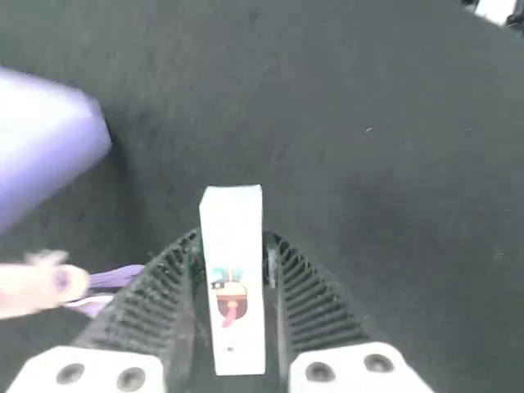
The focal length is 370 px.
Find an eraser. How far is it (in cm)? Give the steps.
Position in the image: (230, 209)
Opposite edges: (207, 281), (262, 280)
Size in the image = √((262 − 207)² + (281 − 280)²) = 55 px
Actual size ≈ 1.9 cm
Depth = focal length × actual size ÷ size in the image = 370 × 1.9 ÷ 55 = 12.8 cm
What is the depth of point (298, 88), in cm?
26.8
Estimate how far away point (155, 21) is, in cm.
26.7
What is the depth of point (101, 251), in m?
0.249
